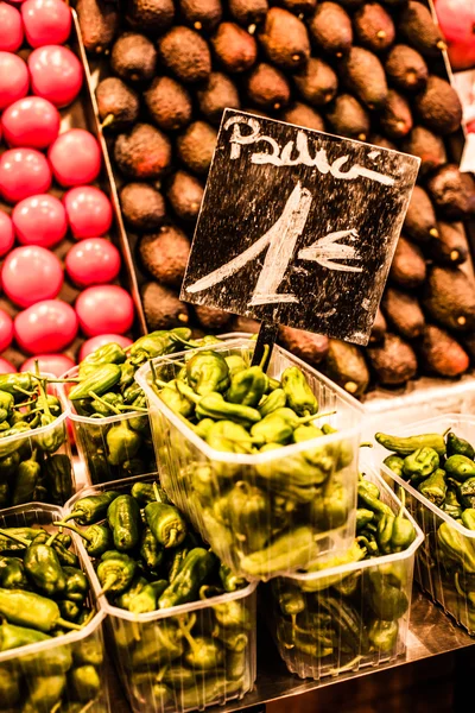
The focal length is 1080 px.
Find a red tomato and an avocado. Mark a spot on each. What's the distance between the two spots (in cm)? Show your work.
Red tomato: at (55, 74), depth ≈ 124.1 cm
Avocado: at (285, 39), depth ≈ 127.7 cm
Difference across the image ≈ 27.0 cm
Depth difference = 127.7 - 124.1 = 3.6 cm
Total distance = √(difference across the image² + depth difference²) = √(27.0² + 3.6²) = 27.2 cm
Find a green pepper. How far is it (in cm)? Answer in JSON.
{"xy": [411, 443], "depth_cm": 92.6}
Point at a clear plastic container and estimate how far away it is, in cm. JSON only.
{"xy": [261, 481], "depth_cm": 70.2}
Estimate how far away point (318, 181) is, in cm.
80.0
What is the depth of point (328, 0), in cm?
134.0
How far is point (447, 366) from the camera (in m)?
1.402
